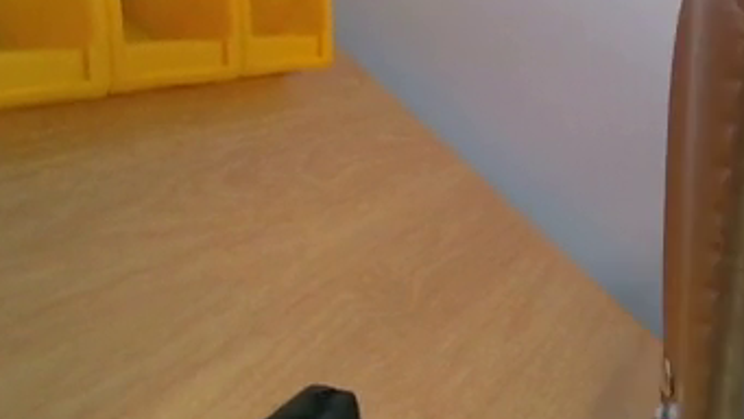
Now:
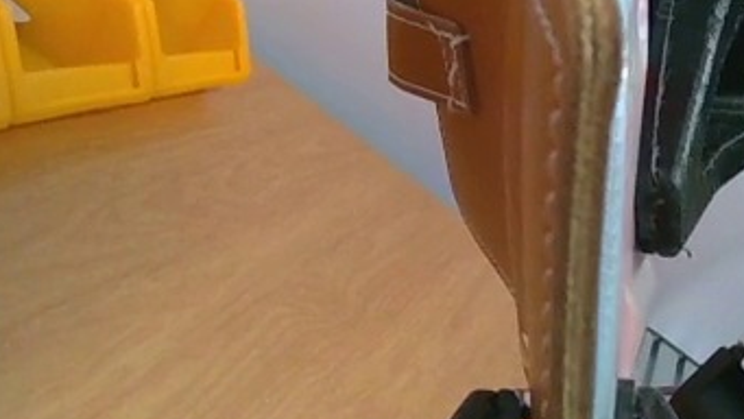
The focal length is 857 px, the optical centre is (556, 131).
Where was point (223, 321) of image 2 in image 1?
[294, 302]
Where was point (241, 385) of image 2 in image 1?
[308, 366]
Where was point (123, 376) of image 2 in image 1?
[199, 347]
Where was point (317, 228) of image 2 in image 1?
[386, 217]
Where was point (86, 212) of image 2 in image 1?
[172, 184]
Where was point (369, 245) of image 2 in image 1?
[435, 238]
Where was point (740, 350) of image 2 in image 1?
out of view
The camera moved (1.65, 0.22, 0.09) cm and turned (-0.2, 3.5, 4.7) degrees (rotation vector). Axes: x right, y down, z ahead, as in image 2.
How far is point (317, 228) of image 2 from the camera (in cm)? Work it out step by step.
In image 1: (386, 217)
Lens distortion: small
Corrected for the turn = (386, 217) rotated by (0.2, -3.5, -4.7) degrees = (339, 231)
Shift in x = 339 − 317 = 22 px
Pixels from centre = 339 − 556 = -217 px
Depth = (focal length × move right − pixels from centre × move ahead) ÷ shift = (857 × 1.65 − (-217) × 0.09) ÷ 22 = (1414.05 − (-19.53)) ÷ 22 = 1433.58 ÷ 22 = 65.2 cm
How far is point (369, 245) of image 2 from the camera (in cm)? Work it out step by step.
In image 1: (435, 238)
Lens distortion: small
Corrected for the turn = (435, 238) rotated by (0.2, -3.5, -4.7) degrees = (390, 248)
Shift in x = 390 − 369 = 21 px
Pixels from centre = 390 − 556 = -166 px
Depth = (focal length × move right − pixels from centre × move ahead) ÷ shift = (857 × 1.65 − (-166) × 0.09) ÷ 21 = (1414.05 − (-14.94)) ÷ 21 = 1428.99 ÷ 21 = 68.0 cm
